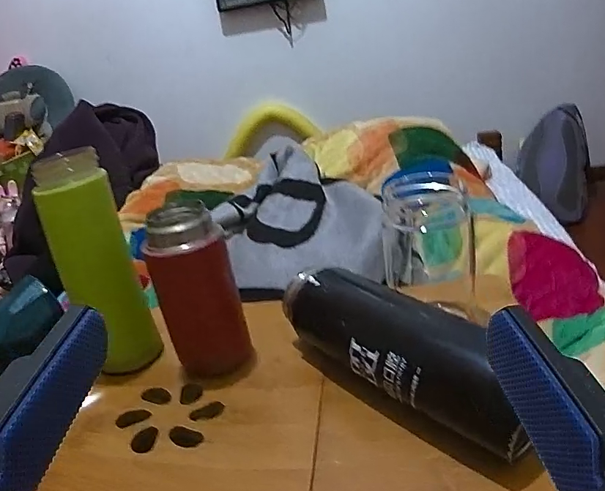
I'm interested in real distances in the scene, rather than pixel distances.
A straight line from point [138, 161] to point [279, 333] would be 85.4 centimeters long.
Measured from the camera, point [279, 333] is 37.9 centimeters away.
Of point [138, 161] and point [162, 155], the lower depth value goes to point [138, 161].
In the real scene, point [27, 121] and point [557, 445] are separated by 204.8 centimeters, point to point.
